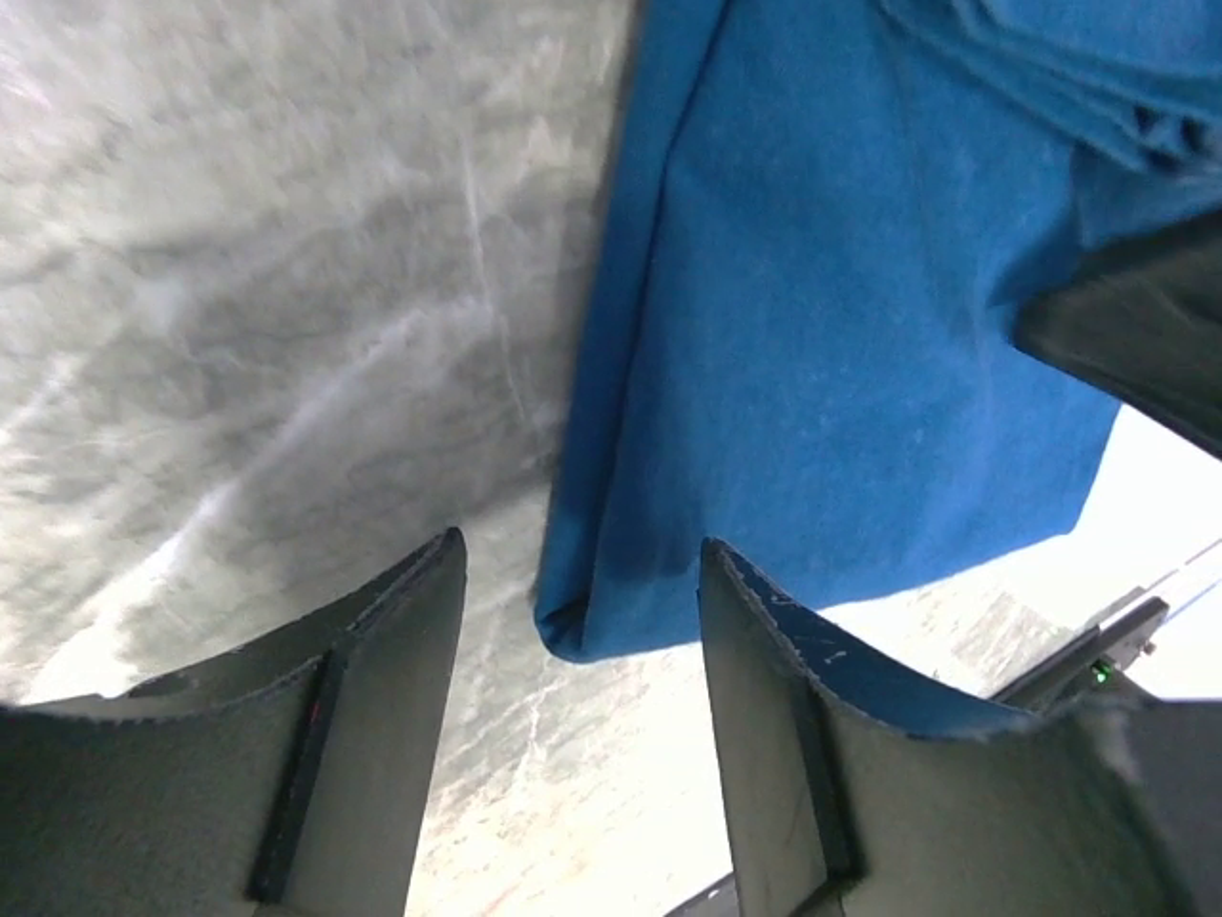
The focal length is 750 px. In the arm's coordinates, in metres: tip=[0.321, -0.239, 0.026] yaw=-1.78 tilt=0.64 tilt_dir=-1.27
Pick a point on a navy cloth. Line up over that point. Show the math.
Navy cloth: at (854, 176)
Where the gripper would land: (549, 520)
Error right in the image ≈ 0.056 m
Error up in the image ≈ 0.066 m
Image right, in the arm's axes = (cos(yaw), sin(yaw)) = (cos(-1.78), sin(-1.78)) = (-0.208, -0.978)
Image up, in the arm's axes = (-sin(yaw), cos(yaw)) = (0.978, -0.208)
Move = error right * image right + error up * image up = 0.056 * (-0.208, -0.978) + 0.066 * (0.978, -0.208) = (0.053, -0.068) m
Target = tip + move = (0.321, -0.239) + (0.053, -0.068) = (0.374, -0.307) m
Length of the move = sqrt(0.053^2 + (-0.068)^2) = 0.086 m
Lined up before moving (within 0.02 m)? 0.086 >= 0.02, so no
